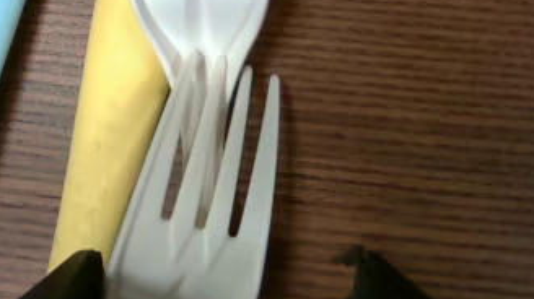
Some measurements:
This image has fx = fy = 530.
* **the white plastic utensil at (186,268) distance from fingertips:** 1 centimeter
